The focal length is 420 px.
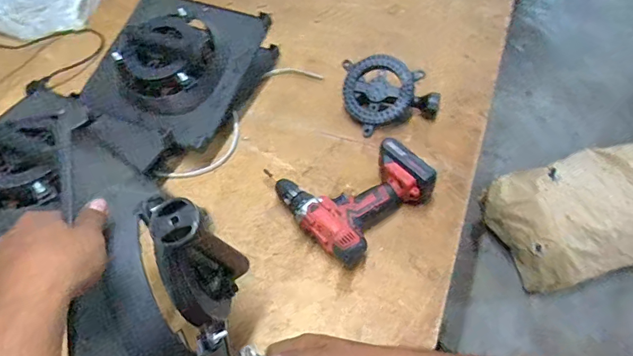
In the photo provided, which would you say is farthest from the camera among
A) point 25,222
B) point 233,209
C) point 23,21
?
point 23,21

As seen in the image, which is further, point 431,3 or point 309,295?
point 431,3

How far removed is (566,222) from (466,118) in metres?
0.81

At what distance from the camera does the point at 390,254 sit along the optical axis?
655 millimetres

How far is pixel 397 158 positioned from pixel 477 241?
0.97 m

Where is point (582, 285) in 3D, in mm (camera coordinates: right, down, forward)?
(890, 361, 1395)

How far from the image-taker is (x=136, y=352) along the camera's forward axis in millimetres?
369

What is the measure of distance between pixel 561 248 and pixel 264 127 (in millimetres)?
1050

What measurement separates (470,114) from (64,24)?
95.9cm

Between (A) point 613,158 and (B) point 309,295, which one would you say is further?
(A) point 613,158

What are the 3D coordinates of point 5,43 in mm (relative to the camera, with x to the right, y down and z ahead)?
(-726, -316, 994)

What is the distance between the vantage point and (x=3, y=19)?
1029mm

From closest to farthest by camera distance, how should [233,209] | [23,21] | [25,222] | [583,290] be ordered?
[25,222] < [233,209] < [23,21] < [583,290]

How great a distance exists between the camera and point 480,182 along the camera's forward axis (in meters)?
1.83

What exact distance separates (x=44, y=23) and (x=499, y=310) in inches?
61.22

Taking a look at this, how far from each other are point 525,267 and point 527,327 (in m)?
0.19

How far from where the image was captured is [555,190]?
4.587 feet

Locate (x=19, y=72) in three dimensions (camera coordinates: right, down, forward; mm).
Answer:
(-678, -242, 972)

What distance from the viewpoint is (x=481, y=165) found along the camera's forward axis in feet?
5.96

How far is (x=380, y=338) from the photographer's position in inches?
22.85

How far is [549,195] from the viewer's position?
1.38 meters

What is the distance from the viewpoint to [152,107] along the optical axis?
75.4 centimetres

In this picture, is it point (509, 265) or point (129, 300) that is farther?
point (509, 265)
